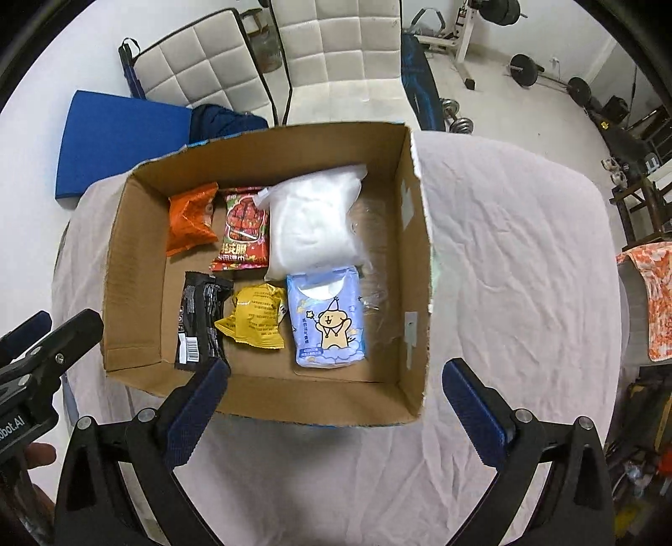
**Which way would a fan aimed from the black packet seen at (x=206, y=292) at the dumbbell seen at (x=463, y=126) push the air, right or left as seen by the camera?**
Right.

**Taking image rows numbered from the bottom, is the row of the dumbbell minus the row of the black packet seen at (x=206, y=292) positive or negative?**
Positive.

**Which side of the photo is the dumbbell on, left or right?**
Right.

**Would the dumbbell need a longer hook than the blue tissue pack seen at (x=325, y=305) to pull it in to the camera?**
Yes.

